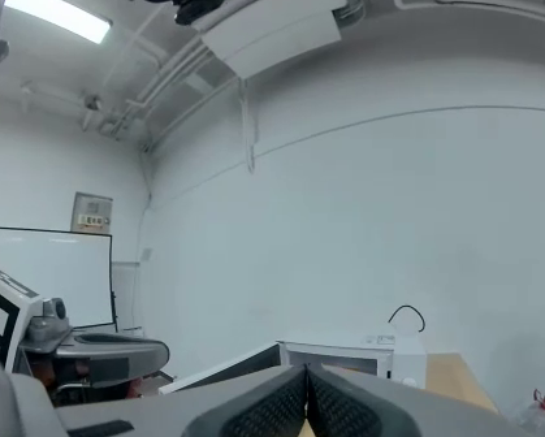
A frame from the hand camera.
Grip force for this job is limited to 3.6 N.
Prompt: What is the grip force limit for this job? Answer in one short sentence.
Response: The grip force limit is 3.6 N.

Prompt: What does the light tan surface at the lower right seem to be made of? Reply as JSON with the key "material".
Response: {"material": "wood"}

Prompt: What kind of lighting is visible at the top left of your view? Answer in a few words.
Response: A bright white ceiling light

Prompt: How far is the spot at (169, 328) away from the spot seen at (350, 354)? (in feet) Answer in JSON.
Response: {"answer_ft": 6.6}

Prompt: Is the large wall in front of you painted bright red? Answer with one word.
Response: No

